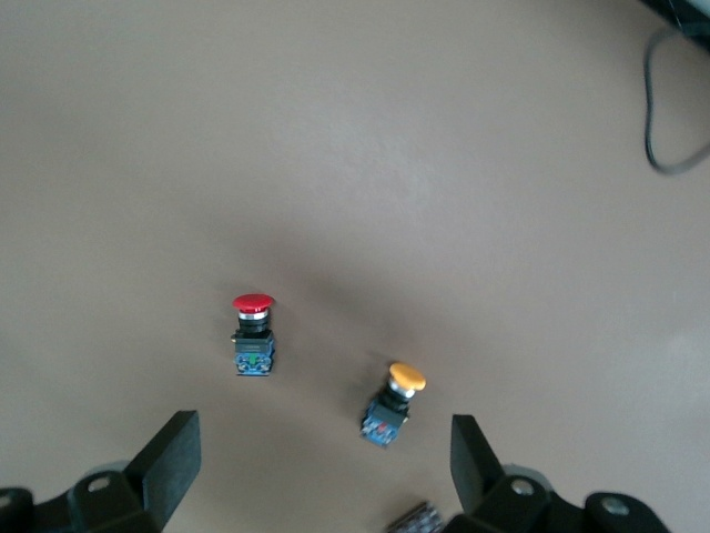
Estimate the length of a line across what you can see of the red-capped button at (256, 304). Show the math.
Actual size ~ 3.6 cm
Opposite edges: (233, 304), (271, 304)
Size in the image = 271 - 233 = 38 px
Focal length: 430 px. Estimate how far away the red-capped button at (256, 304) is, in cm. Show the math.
Distance from the camera = focal length * actual size / size in the image = 430 * 3.6 / 38 = 40.7 cm
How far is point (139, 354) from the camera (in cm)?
45.6
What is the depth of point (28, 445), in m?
0.473
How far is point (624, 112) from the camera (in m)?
0.412
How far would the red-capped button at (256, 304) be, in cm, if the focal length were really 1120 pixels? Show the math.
Distance from the camera = focal length * actual size / size in the image = 1120 * 3.6 / 38 = 106.1 cm
